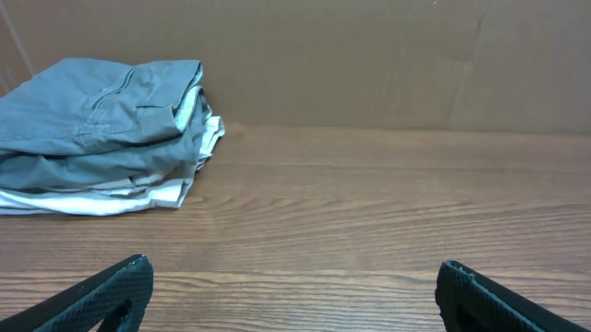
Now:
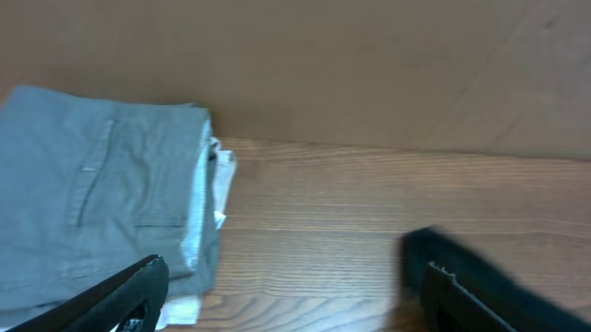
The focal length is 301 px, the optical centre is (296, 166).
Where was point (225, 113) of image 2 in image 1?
[217, 93]
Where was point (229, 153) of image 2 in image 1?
[219, 118]
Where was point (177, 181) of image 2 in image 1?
[174, 89]
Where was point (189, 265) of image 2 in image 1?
[178, 127]
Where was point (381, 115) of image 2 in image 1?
[340, 88]
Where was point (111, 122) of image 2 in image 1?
[128, 69]
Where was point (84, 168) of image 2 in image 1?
[103, 89]
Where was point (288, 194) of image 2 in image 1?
[268, 147]
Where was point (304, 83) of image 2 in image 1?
[275, 57]
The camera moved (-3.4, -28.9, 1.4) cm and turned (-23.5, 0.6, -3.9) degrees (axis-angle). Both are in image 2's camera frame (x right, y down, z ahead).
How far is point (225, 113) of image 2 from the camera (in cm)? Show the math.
Match in image 1: (217, 93)
Lens distortion: small
Without the rotation = (217, 93) rotated by (23.5, -0.6, 3.9) degrees = (207, -70)
Shift in y = -70 - 113 = -183 px
Pixels from centre = -70 - 166 = -236 px
Depth = (focal length * move down - pixels from centre * move ahead) / shift = (301 * (-28.9) - (-236) * 1.4) / (-183) = (-8698.9 - (-330.4)) / (-183) = -8368.5 / (-183) = 45.7 cm
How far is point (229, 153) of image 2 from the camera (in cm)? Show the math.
Match in image 1: (219, 118)
Lens distortion: small
Without the rotation = (219, 118) rotated by (23.5, -0.6, 3.9) degrees = (210, -33)
Shift in y = -33 - 153 = -186 px
Pixels from centre = -33 - 166 = -199 px
Depth = (focal length * move down - pixels from centre * move ahead) / shift = (301 * (-28.9) - (-199) * 1.4) / (-186) = (-8698.9 - (-278.6)) / (-186) = -8420.3 / (-186) = 45.3 cm
